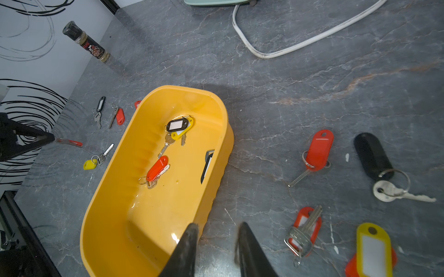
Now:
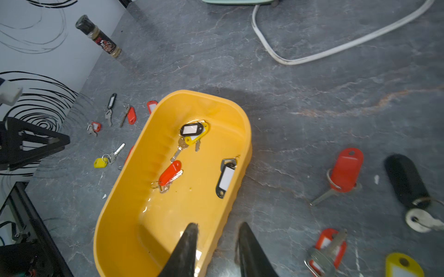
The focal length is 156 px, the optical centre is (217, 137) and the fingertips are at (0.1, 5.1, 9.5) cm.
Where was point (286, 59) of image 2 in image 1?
[264, 53]
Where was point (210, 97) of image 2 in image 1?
[192, 90]
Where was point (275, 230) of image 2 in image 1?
[257, 213]
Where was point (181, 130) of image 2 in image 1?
[167, 126]
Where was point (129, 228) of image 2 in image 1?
[117, 226]
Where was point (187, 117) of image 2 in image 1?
[173, 113]
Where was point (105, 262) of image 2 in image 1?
[94, 261]
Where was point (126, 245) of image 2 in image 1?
[114, 241]
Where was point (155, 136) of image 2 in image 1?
[141, 132]
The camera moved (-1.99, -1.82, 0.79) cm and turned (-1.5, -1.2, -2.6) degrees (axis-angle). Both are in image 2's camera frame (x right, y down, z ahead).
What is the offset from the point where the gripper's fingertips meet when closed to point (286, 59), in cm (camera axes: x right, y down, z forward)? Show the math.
Same point in image 1: (264, 53)
Lens distortion: small
Without the rotation = (264, 53) rotated by (1.5, 1.2, 2.6) degrees = (272, 49)
Disparity in x = 272 - 286 = -14 px
Pixels from centre = 272 - 217 = 55 px
Depth = (focal length * move right - pixels from centre * move ahead) / disparity = (156 * (-1.99) - 55 * 0.79) / (-14) = (-310.44 - 43.45) / (-14) = -353.89 / (-14) = 25.3 cm
Right of the camera: about 11.2 cm
Down from the camera: about -11.9 cm
From the fingertips = (right, down, depth) - fingertips = (11.2, -11.9, 25.3) - (0.1, 5.1, 9.5) = (11.1, -17.0, 15.8) cm
Between the fingers? no
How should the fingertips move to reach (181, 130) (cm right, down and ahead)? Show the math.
Same point in image 1: (167, 126)
Lens distortion: small
Without the rotation = (167, 126) rotated by (1.5, 1.2, 2.6) degrees = (171, 120)
Disparity in x = 171 - 181 = -10 px
Pixels from centre = 171 - 217 = -46 px
Depth = (focal length * move right - pixels from centre * move ahead) / disparity = (156 * (-1.99) - (-46) * 0.79) / (-10) = (-310.44 - (-36.34)) / (-10) = -274.1 / (-10) = 27.4 cm
Right of the camera = (x - centre x) * depth / focal length = (181 - 217) * 27.4 / 156 = -6.3 cm
Down from the camera = (y - centre y) * depth / focal length = (130 - 137) * 27.4 / 156 = -1.2 cm
From the fingertips = (right, down, depth) - fingertips = (-6.3, -1.2, 27.4) - (0.1, 5.1, 9.5) = (-6.4, -6.3, 17.9) cm
Between the fingers? no
